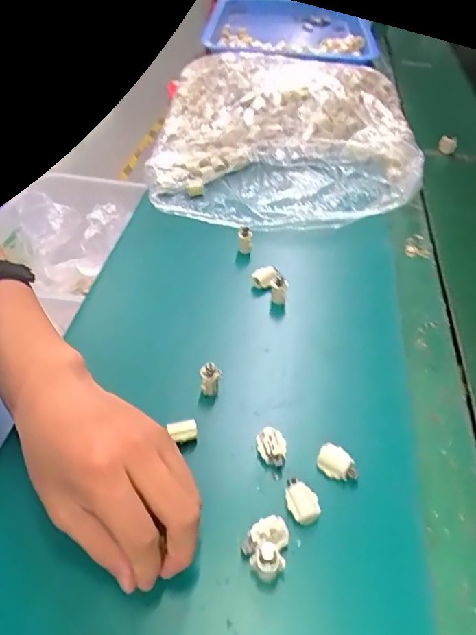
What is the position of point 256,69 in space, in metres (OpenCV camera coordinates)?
(0.029, -0.398, 0.796)

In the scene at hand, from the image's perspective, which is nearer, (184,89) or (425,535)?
(425,535)

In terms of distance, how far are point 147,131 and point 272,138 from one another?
1.837m

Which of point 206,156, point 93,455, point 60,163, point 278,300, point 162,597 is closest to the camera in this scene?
point 93,455

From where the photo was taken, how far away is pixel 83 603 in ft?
1.008

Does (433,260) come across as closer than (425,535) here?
No

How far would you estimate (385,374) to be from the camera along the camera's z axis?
45.6 centimetres

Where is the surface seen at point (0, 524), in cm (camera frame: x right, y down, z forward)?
(-15.7, 13.6, 32.7)

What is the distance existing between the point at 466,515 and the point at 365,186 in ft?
1.426

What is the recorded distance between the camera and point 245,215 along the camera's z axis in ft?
1.892

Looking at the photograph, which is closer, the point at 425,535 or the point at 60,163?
the point at 425,535

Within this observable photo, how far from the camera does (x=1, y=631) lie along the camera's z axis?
0.301 meters

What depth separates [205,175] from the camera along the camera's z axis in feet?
2.114

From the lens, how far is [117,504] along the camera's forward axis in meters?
0.260

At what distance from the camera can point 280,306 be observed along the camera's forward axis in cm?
48.0

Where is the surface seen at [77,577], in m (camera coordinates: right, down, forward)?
(-0.102, 0.164, 0.313)

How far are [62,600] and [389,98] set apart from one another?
2.510 feet

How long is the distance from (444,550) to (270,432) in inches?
5.26

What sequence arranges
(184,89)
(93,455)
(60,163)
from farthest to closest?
(60,163) → (184,89) → (93,455)

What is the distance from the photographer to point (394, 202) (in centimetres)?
55.0

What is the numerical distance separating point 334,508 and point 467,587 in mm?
90

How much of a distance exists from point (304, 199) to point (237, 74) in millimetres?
274

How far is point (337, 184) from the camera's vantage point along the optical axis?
0.645 m
